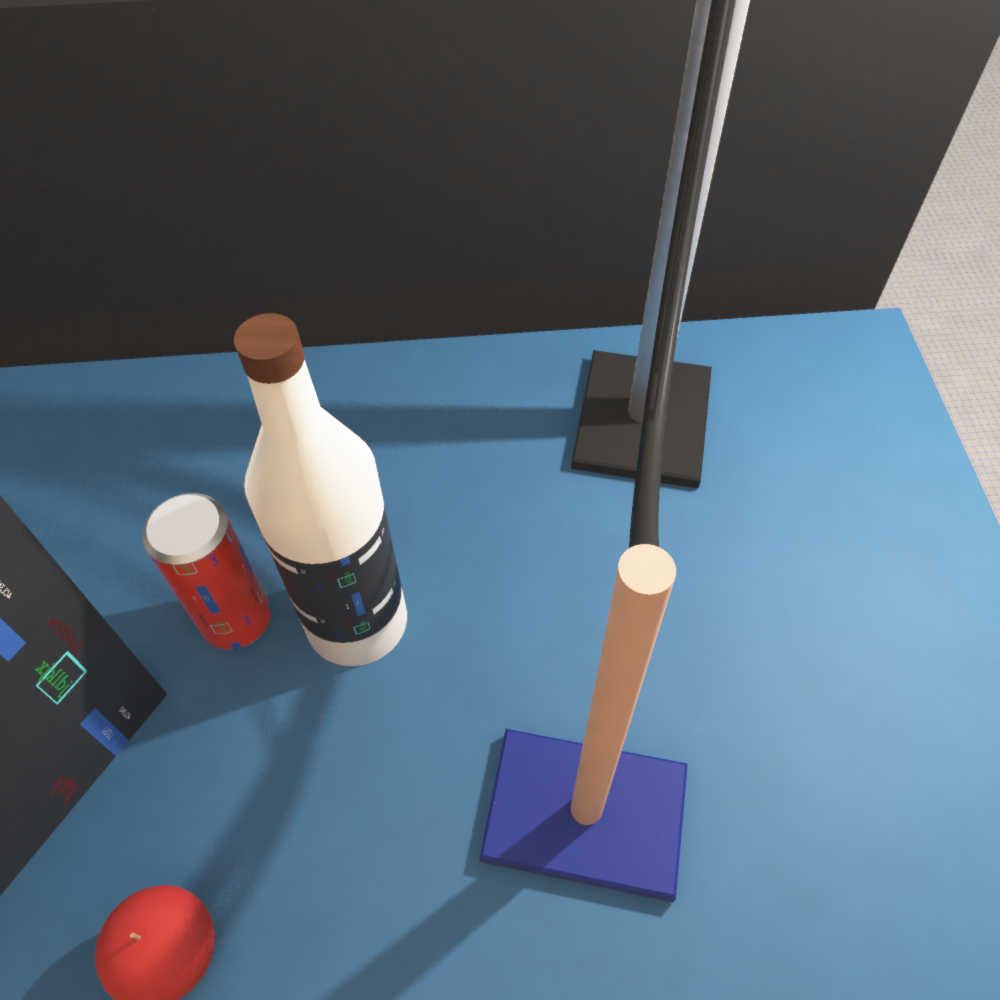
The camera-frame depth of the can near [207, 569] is 57.2 centimetres.
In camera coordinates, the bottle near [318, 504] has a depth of 49.7 centimetres.
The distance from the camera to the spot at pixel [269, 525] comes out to 51.0 centimetres.
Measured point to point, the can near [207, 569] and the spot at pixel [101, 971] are 23.2 centimetres apart.
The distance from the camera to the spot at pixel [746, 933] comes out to 55.9 centimetres.
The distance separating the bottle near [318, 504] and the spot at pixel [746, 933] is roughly 37.0 centimetres.
